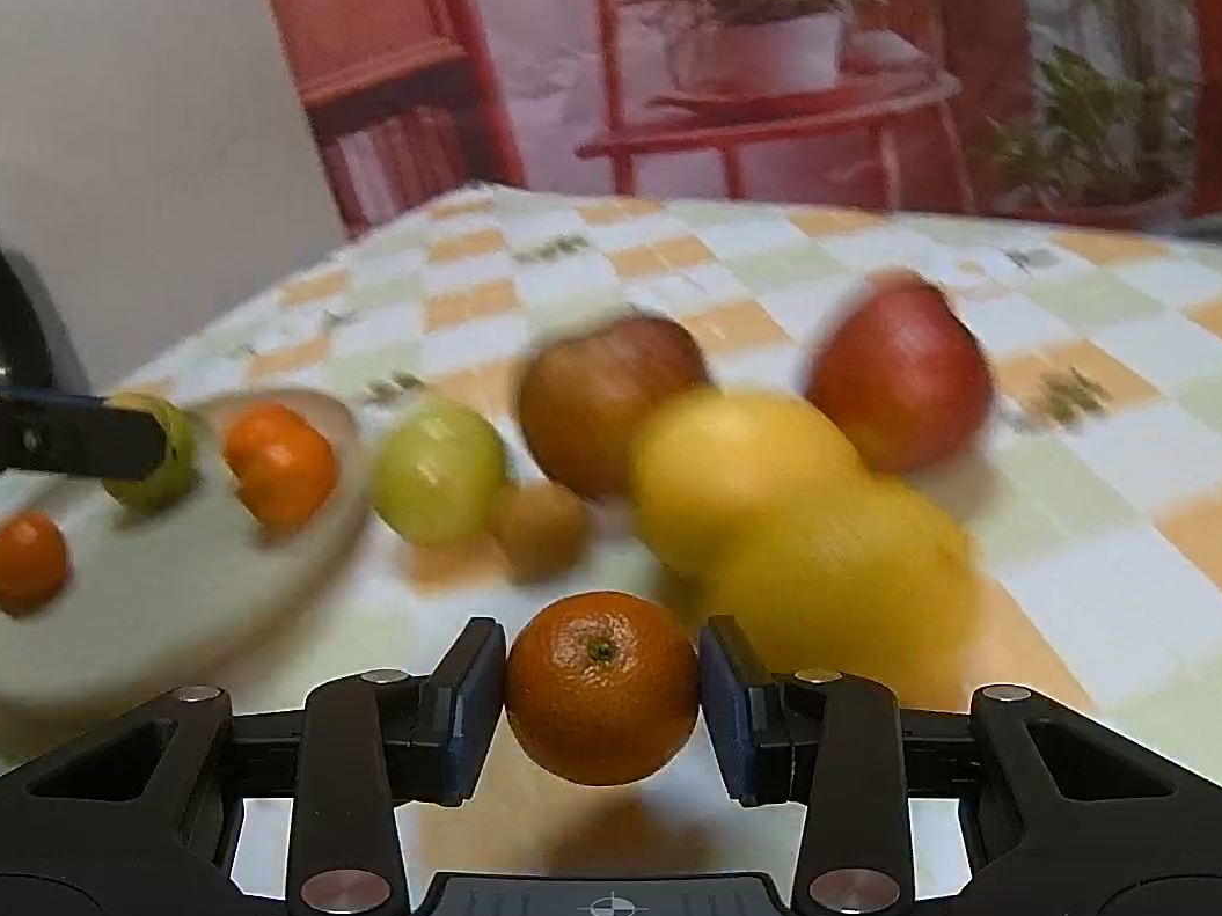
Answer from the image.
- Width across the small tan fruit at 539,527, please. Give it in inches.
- around 1.2 inches
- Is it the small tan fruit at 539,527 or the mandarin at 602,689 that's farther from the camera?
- the small tan fruit
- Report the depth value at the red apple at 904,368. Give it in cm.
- around 23.5 centimeters
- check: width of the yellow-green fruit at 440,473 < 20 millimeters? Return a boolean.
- false
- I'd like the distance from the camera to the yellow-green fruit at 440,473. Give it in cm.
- around 27.0 centimeters
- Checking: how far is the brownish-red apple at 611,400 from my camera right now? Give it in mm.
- around 262 millimeters
